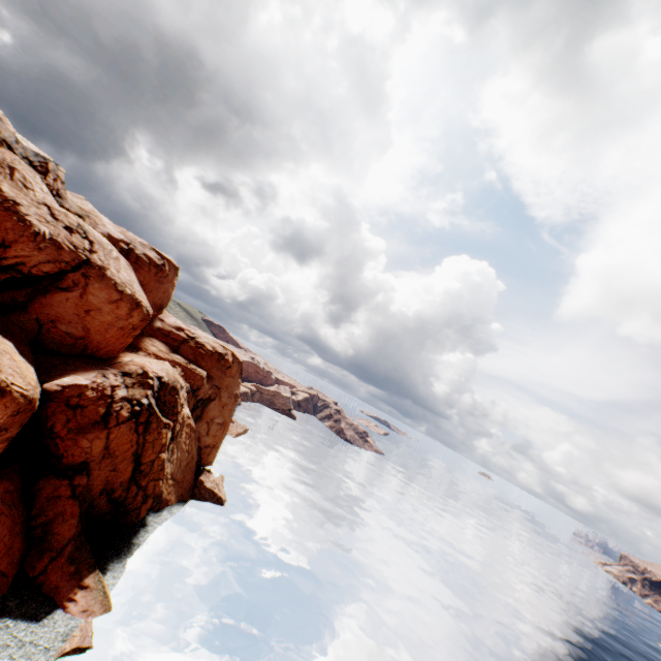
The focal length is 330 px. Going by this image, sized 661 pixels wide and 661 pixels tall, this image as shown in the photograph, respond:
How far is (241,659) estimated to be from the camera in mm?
27859

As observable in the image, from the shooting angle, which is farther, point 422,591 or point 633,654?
point 633,654

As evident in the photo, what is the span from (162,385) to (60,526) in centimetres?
1454

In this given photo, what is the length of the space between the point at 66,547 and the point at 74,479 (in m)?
5.03

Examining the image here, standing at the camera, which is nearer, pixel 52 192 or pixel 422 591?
pixel 52 192

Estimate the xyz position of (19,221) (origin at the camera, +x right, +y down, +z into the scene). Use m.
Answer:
(-26.96, -9.43, 28.61)

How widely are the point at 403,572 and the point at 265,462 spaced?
33.8 metres

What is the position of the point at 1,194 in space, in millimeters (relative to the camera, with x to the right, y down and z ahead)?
(-28880, -11924, 29016)

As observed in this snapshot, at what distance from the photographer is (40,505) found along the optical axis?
1031 inches

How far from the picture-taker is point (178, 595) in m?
30.7

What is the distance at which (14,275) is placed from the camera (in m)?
29.2

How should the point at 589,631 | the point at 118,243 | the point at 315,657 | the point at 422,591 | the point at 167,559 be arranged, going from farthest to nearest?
the point at 589,631
the point at 422,591
the point at 118,243
the point at 167,559
the point at 315,657

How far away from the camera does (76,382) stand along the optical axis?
28594mm

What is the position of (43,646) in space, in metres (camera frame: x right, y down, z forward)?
(-18.85, 20.75, 21.73)

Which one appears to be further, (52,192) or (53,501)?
(52,192)

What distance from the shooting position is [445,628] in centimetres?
4706

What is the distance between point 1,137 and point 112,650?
4587 centimetres

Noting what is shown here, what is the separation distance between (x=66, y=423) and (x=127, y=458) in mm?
7108

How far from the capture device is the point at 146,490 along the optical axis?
1417 inches

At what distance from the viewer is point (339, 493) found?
77.7 meters

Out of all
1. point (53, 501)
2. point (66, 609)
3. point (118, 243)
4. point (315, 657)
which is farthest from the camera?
point (118, 243)

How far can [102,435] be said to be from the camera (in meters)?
30.0

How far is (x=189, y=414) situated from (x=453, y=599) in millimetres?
54079
